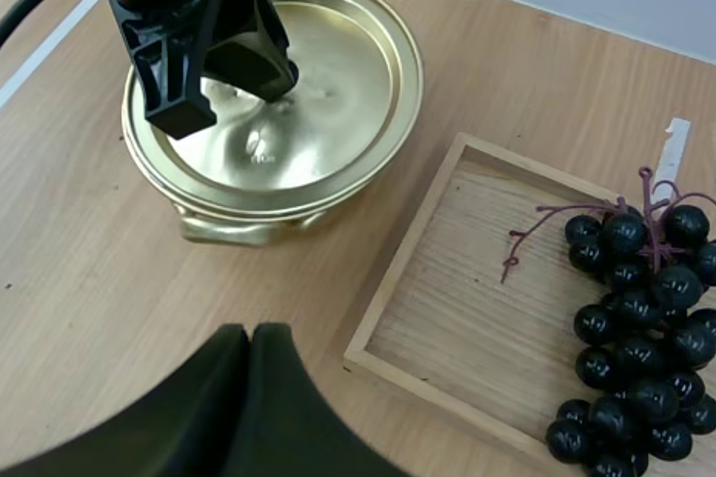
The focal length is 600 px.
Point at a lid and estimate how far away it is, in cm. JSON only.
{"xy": [282, 159], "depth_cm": 31.8}
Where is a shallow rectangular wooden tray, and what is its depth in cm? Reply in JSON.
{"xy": [478, 346], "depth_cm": 32.8}
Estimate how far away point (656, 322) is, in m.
0.287
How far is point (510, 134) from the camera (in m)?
0.402
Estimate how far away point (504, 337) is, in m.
0.330
